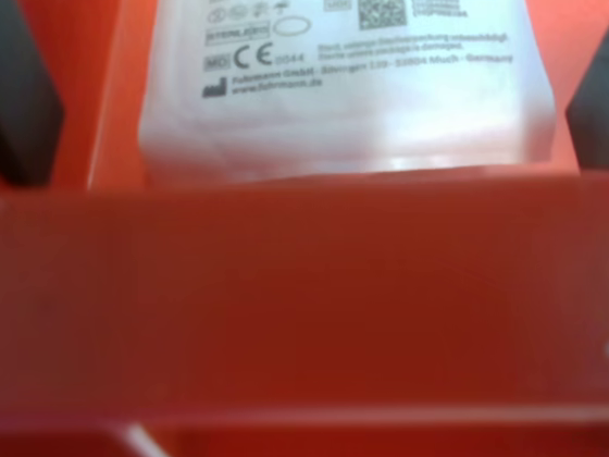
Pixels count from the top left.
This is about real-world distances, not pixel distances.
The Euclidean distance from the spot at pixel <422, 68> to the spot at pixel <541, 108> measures 2.0 cm.
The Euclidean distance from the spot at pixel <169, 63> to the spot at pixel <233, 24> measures 1.4 cm.
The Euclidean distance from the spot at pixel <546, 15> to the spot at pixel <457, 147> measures 6.8 cm.
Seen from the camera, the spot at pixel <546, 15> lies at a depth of 15.8 cm.
